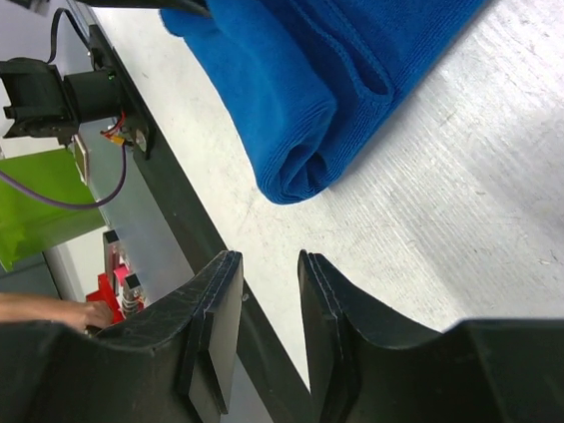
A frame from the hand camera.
[INFO] towel pixel: x=354, y=37
[INFO] depth order the spot at pixel x=341, y=211 vs the spot at pixel x=434, y=165 - farther: the spot at pixel x=341, y=211
[INFO] the spot at pixel x=3, y=127 camera distance: 0.415 m
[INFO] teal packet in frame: no
